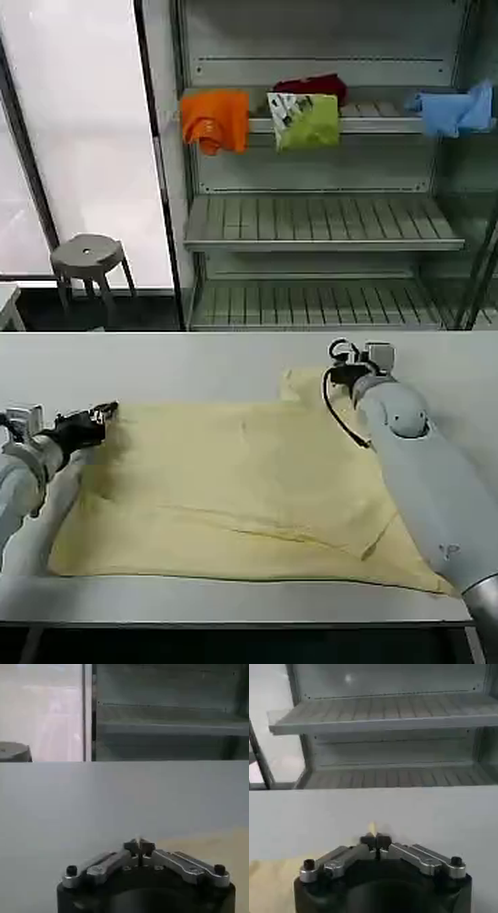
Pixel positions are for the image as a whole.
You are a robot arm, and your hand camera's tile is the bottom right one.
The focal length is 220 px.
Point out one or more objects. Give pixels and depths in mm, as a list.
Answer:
- shirt (371, 828): 234 mm

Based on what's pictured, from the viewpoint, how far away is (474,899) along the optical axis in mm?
166

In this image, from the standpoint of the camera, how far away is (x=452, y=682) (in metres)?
1.048

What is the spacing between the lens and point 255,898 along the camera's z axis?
0.176m

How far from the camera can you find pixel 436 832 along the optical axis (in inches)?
8.91

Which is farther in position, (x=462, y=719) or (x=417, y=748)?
(x=417, y=748)

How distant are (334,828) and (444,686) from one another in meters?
1.038

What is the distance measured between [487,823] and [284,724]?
773 mm

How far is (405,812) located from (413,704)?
0.782m

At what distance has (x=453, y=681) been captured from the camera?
1.046 meters

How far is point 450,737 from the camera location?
3.757 ft

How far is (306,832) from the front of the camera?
0.778 feet

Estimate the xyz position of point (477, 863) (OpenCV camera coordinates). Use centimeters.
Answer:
(9.0, 6.5, 19.3)

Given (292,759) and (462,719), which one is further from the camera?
(292,759)

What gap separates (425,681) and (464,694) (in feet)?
0.607

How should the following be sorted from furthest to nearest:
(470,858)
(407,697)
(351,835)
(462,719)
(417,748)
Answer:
(417,748), (407,697), (462,719), (351,835), (470,858)

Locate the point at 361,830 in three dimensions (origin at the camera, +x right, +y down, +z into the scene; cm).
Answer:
(-1.3, 4.4, 23.5)

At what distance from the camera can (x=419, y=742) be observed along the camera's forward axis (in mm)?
1172
